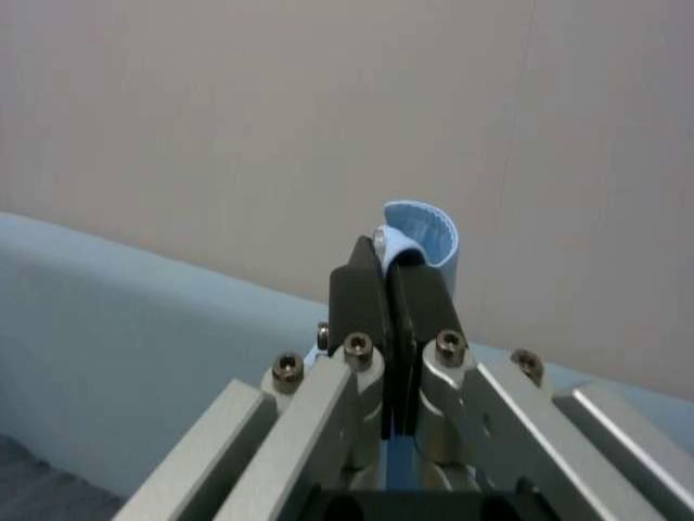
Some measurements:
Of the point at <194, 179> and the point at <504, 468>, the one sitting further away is the point at <194, 179>.
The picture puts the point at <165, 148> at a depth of 0.758m.
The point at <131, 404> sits 0.739m from the camera.
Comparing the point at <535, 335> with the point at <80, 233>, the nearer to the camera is the point at <535, 335>.
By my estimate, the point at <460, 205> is 0.633m from the camera.
